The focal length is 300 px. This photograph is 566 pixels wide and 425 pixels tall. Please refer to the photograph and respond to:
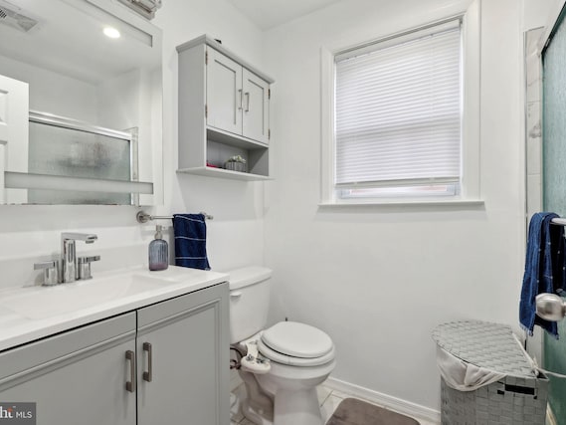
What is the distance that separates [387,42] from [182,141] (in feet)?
4.49

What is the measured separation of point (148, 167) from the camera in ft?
4.87

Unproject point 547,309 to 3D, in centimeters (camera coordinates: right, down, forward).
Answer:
(45, 17, 51)

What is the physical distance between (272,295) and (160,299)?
4.34 ft

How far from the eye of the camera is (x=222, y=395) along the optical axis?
48.5 inches

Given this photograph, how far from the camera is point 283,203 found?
2.20 meters

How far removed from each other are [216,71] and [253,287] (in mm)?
1221

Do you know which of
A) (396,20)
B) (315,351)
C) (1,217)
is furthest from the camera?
(396,20)

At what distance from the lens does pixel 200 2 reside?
180cm

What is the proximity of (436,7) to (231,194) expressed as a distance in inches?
63.5

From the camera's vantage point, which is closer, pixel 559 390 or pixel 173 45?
pixel 559 390

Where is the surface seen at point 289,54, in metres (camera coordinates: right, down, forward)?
(0.05, -1.14, 2.17)

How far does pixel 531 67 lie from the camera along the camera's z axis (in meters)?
1.40

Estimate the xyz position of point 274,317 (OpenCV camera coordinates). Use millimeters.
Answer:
(-67, 774, 2221)

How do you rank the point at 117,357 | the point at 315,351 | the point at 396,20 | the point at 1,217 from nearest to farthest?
1. the point at 117,357
2. the point at 1,217
3. the point at 315,351
4. the point at 396,20

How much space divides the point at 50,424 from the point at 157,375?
0.96ft

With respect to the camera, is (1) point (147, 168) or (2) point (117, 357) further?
(1) point (147, 168)

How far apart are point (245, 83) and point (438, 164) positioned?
123cm

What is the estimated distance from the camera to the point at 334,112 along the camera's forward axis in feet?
6.66

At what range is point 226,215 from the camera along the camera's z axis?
196 centimetres

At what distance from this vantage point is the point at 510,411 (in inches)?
46.6

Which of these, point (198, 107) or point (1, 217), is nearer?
point (1, 217)

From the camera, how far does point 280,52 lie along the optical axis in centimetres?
222
